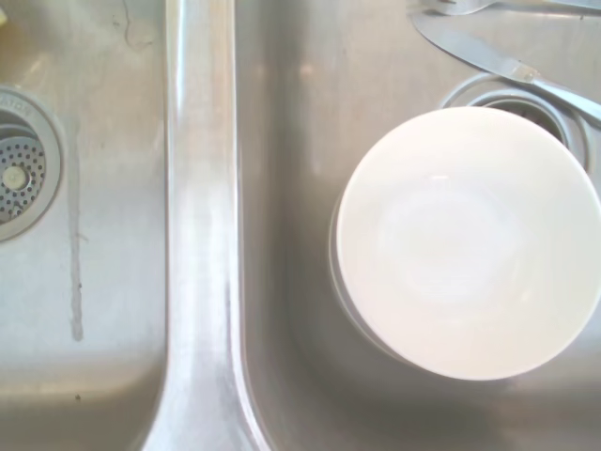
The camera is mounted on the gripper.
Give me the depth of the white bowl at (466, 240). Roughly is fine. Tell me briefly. The estimated depth of the white bowl at (466, 240) from the camera is 32 cm.
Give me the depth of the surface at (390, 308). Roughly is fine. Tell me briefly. The estimated depth of the surface at (390, 308) from the camera is 30 cm.
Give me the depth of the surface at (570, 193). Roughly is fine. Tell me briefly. The estimated depth of the surface at (570, 193) from the camera is 30 cm.
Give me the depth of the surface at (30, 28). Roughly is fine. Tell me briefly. The estimated depth of the surface at (30, 28) from the camera is 39 cm.
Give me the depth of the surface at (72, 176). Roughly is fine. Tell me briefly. The estimated depth of the surface at (72, 176) from the camera is 39 cm.
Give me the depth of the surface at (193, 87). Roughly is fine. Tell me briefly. The estimated depth of the surface at (193, 87) from the camera is 22 cm.
